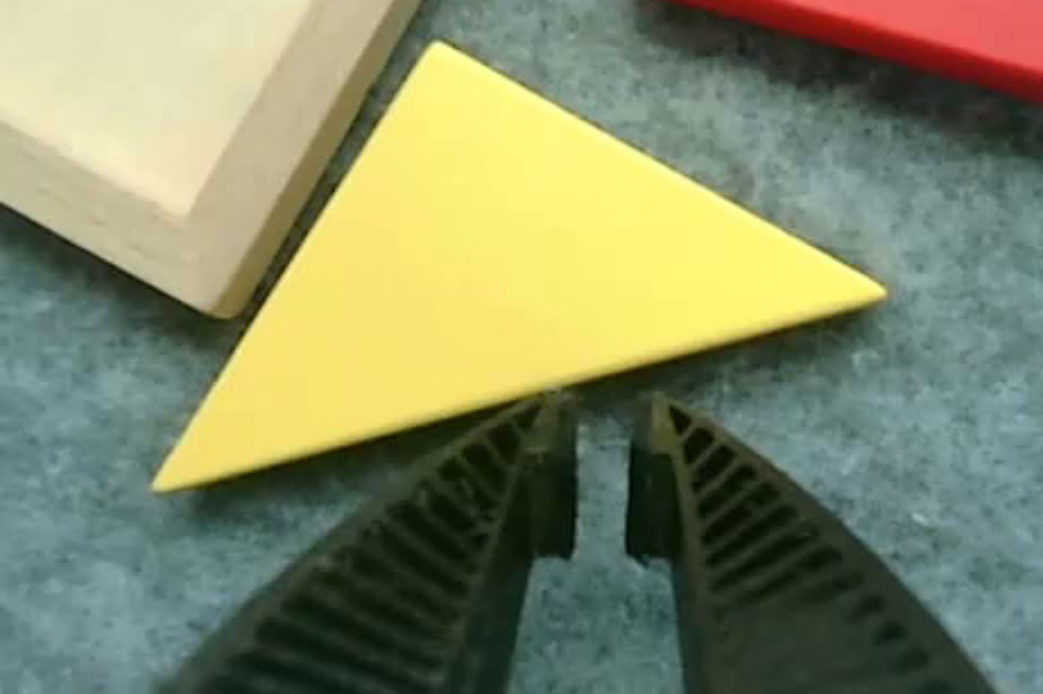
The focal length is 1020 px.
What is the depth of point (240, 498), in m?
0.14
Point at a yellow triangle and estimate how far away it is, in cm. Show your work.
Position in the image: (496, 256)
Opposite edges: (428, 51), (520, 394)
Apparent size = √((520 - 428)² + (394 - 51)²) = 355 px
Physical size ≈ 4.7 cm
Depth = focal length × physical size / apparent size = 1020 × 4.7 / 355 = 13.5 cm
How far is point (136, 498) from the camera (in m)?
0.14
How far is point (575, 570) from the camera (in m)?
0.13
